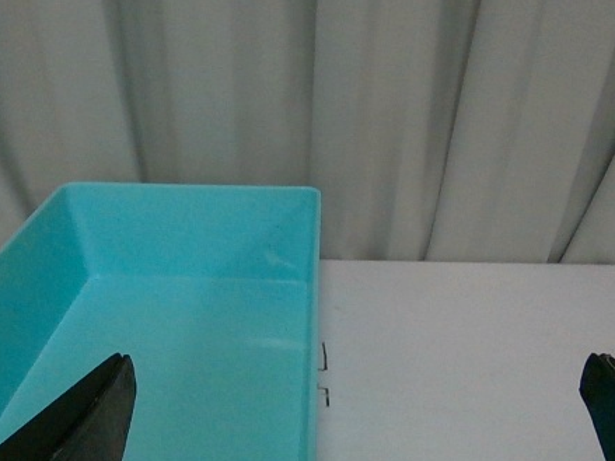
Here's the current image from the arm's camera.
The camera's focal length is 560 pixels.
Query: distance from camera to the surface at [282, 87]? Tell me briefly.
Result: Somewhere near 0.497 m.
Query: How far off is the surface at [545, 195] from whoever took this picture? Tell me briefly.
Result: 0.550 m, roughly.
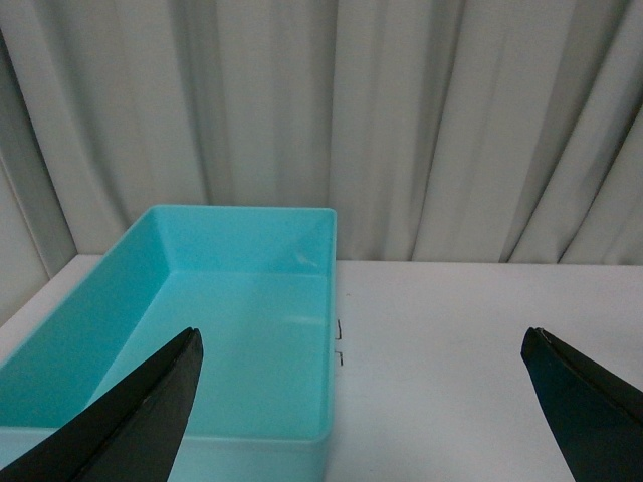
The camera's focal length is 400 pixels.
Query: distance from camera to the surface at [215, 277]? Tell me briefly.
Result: Somewhere near 0.554 m.
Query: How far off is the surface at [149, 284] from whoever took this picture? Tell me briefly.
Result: 0.505 m, roughly.
